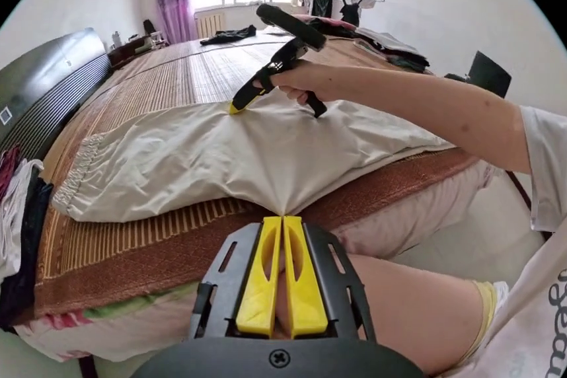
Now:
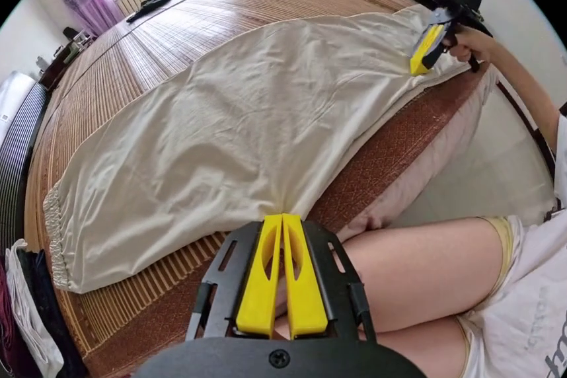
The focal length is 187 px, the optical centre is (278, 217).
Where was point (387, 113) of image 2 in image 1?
[378, 164]
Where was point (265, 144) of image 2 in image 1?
[274, 161]
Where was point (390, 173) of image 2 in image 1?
[370, 206]
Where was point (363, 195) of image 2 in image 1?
[341, 215]
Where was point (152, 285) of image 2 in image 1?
[137, 236]
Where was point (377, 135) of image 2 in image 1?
[364, 177]
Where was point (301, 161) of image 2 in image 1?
[296, 178]
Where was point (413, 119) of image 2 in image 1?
[401, 173]
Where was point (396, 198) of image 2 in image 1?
[373, 231]
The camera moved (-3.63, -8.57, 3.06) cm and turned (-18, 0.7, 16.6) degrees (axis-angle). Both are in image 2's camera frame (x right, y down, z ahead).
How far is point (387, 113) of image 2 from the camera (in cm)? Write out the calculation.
Match in image 1: (378, 164)
Lens distortion: too large to triangulate
Depth by eye ≈ 25.2 cm
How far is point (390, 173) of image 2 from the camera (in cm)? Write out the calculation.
Match in image 1: (370, 206)
Lens distortion: too large to triangulate
Depth by eye ≈ 23.9 cm
